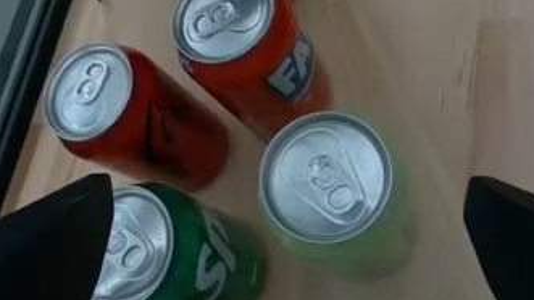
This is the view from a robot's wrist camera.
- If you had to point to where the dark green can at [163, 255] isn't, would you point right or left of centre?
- Right.
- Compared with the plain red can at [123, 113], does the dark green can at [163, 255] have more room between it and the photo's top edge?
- Yes.
